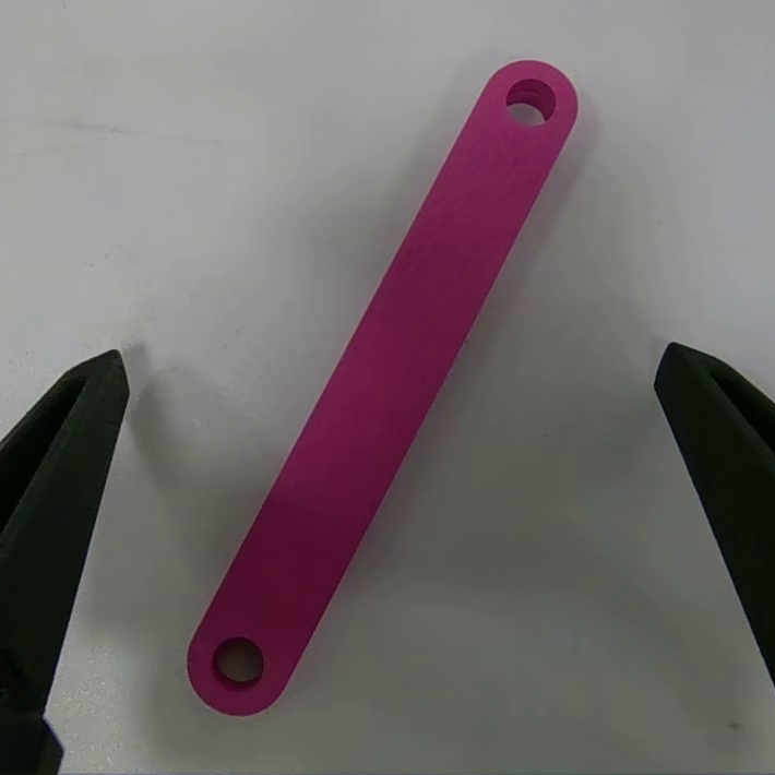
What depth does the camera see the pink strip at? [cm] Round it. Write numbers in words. Twelve centimetres.
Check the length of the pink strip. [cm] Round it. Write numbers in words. Thirteen centimetres.
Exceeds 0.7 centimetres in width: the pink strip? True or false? True.
